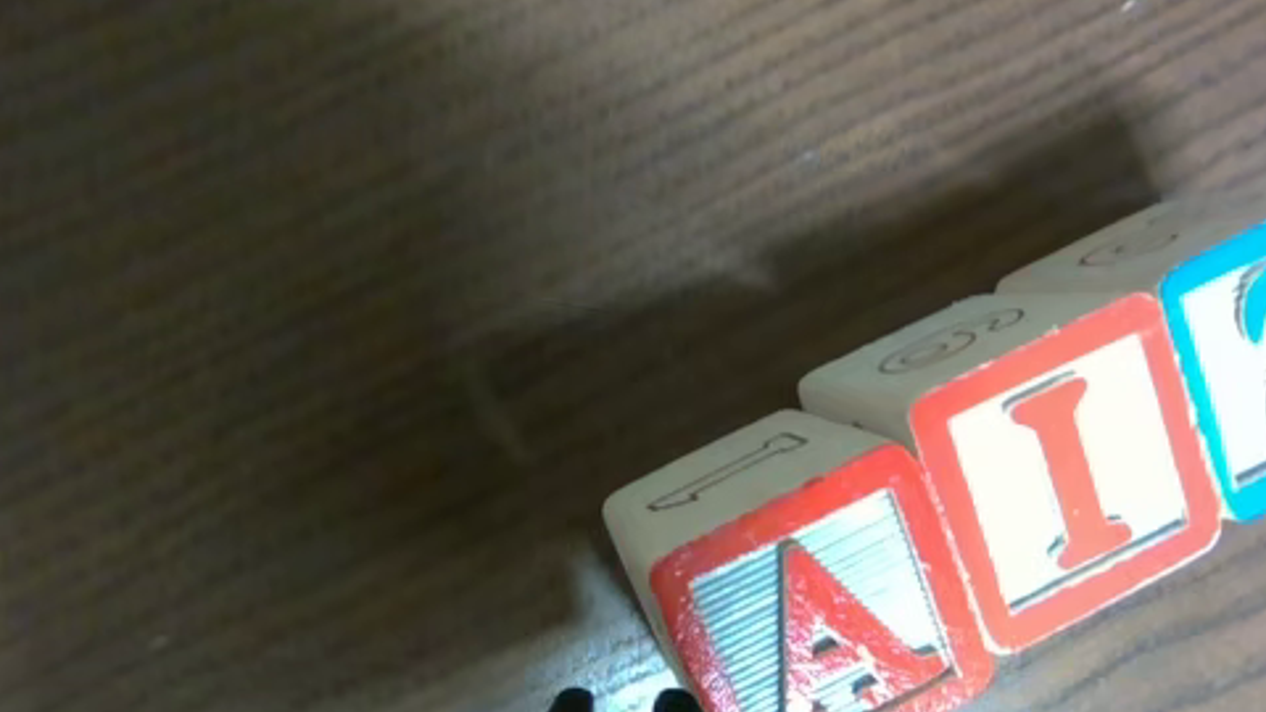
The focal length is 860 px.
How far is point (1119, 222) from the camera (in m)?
0.12
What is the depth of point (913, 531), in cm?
8.6
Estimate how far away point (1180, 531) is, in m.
0.09
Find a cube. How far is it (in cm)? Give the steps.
Location: (782, 541)
Edges: (674, 663), (943, 529)
Size in pixels = sqrt((943 - 674)**2 + (663 - 529)**2) = 301 px
Real size ~ 3.0 cm
Distance = focal length * real size / size in pixels = 860 * 3.0 / 301 = 8.6 cm
